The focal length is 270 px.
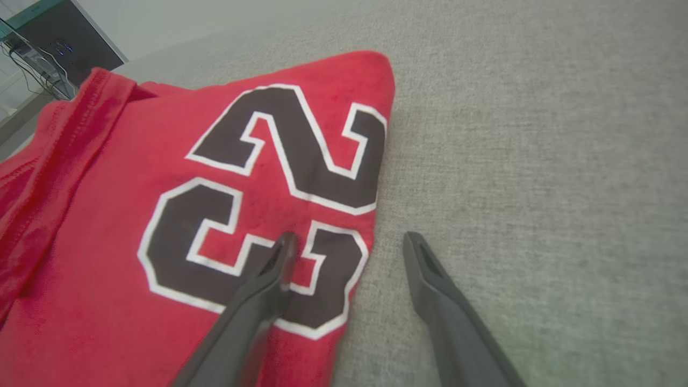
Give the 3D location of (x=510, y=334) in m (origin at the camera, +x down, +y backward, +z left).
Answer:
(0.033, -0.071, -0.046)

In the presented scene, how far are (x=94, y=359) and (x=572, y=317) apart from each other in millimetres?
150

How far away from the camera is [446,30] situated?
0.16 metres

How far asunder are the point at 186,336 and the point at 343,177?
0.238 feet

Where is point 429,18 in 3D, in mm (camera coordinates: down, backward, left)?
(-134, -178, -59)

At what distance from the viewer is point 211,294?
0.09m

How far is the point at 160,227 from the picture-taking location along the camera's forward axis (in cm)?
9.1

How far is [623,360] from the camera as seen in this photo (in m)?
0.06

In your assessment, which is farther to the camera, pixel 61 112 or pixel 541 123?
pixel 61 112

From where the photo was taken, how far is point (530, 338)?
0.07 m

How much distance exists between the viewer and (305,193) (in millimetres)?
95

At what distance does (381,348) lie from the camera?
0.08m

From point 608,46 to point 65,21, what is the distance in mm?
2350

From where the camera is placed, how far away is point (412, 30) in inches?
6.78

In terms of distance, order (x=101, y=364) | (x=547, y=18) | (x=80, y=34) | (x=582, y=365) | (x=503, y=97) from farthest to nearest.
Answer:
(x=80, y=34) > (x=547, y=18) > (x=503, y=97) > (x=101, y=364) > (x=582, y=365)

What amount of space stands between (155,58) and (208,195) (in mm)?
393

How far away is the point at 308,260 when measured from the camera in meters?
0.09

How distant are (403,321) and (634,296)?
0.06 meters

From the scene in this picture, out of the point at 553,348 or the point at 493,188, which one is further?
the point at 493,188

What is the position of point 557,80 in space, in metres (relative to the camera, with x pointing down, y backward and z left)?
(-0.059, -0.113, -0.094)

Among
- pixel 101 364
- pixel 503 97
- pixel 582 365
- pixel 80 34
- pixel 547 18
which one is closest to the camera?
pixel 582 365

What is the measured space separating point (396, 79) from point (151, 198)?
130mm

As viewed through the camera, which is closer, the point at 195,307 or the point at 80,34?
the point at 195,307
